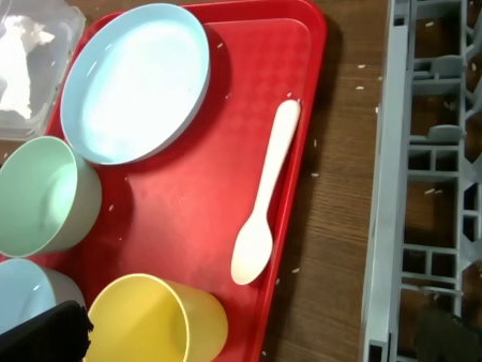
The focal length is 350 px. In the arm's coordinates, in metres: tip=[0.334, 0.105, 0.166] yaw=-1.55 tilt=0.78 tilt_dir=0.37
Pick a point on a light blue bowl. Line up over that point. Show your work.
Light blue bowl: at (20, 289)
Spot straight below the gripper: (327, 306)
Gap right in the picture ≈ -0.288 m
Gap up in the picture ≈ 0.011 m
Picture right, in the arm's axes = (cos(yaw), sin(yaw)) = (cos(-1.55), sin(-1.55)) = (0.021, -1.000)
Picture up, in the arm's axes = (-sin(yaw), cos(yaw)) = (1.000, 0.021)
Move = gap right × picture right + gap up × picture up = -0.288 × (0.021, -1.000) + 0.011 × (1.000, 0.021) = (0.005, 0.288) m
New position = tip + move = (0.334, 0.105) + (0.005, 0.288) = (0.339, 0.393) m
Distance to move = √(0.005² + 0.288²) = 0.288 m
Lined up already (within 0.02 m)? 0.288 ≥ 0.02, so no
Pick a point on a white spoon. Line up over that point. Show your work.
White spoon: at (254, 245)
Spot straight below the gripper: (327, 306)
Gap right in the picture ≈ -0.052 m
Gap up in the picture ≈ 0.045 m
Picture right, in the arm's axes = (cos(yaw), sin(yaw)) = (cos(-1.55), sin(-1.55)) = (0.021, -1.000)
Picture up, in the arm's axes = (-sin(yaw), cos(yaw)) = (1.000, 0.021)
Move = gap right × picture right + gap up × picture up = -0.052 × (0.021, -1.000) + 0.045 × (1.000, 0.021) = (0.044, 0.053) m
New position = tip + move = (0.334, 0.105) + (0.044, 0.053) = (0.378, 0.158) m
Distance to move = √(0.044² + 0.053²) = 0.069 m
Lined up already (within 0.02 m)? 0.069 ≥ 0.02, so no
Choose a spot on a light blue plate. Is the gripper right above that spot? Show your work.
Light blue plate: at (139, 74)
Spot straight below the gripper: (327, 306)
Gap right in the picture ≈ -0.188 m
Gap up in the picture ≈ 0.238 m
Picture right, in the arm's axes = (cos(yaw), sin(yaw)) = (cos(-1.55), sin(-1.55)) = (0.021, -1.000)
Picture up, in the arm's axes = (-sin(yaw), cos(yaw)) = (1.000, 0.021)
Move = gap right × picture right + gap up × picture up = -0.188 × (0.021, -1.000) + 0.238 × (1.000, 0.021) = (0.234, 0.193) m
New position = tip + move = (0.334, 0.105) + (0.234, 0.193) = (0.568, 0.298) m
Distance to move = √(0.234² + 0.193²) = 0.303 m
Lined up (within 0.02 m)? 0.303 ≥ 0.02, so no
